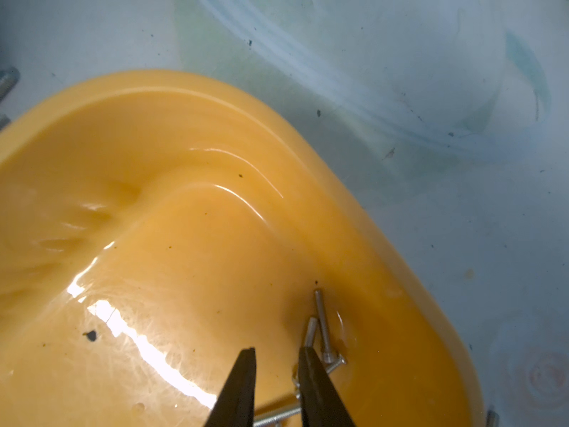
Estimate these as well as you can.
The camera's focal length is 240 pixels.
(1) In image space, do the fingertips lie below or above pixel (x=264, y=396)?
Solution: above
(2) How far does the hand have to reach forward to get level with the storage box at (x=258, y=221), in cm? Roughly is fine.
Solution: approx. 5 cm
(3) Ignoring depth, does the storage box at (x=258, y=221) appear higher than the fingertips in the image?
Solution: yes
